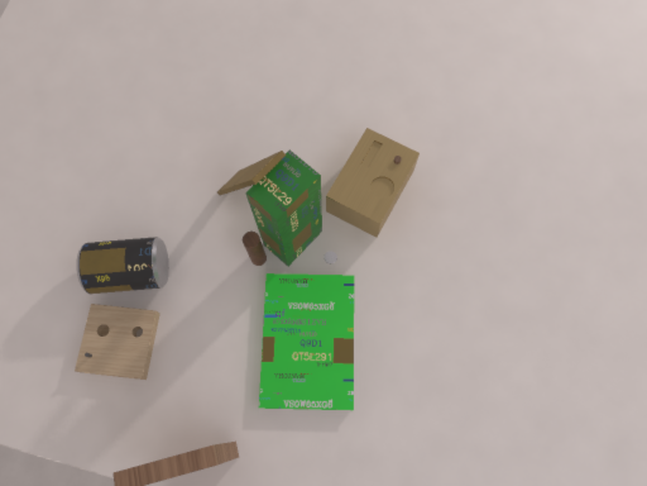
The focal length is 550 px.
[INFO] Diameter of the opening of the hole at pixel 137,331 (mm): 16
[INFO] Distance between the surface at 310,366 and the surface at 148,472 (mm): 256
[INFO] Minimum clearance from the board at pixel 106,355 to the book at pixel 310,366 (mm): 155
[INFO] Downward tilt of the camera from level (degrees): 72
